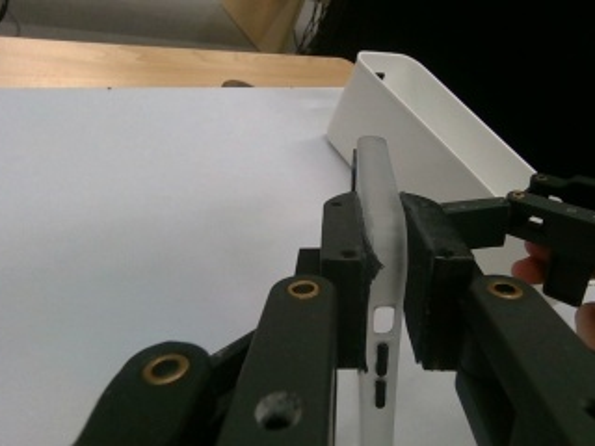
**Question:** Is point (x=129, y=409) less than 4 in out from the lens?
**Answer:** Yes.

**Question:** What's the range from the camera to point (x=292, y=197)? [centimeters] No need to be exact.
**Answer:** 36 cm.

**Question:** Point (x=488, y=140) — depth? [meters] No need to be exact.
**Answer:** 0.38 m.

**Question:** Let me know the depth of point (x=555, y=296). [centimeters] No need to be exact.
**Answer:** 17 cm.

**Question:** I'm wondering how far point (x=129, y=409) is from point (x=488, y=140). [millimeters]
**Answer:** 405 mm.

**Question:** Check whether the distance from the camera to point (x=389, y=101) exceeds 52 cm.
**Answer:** No.

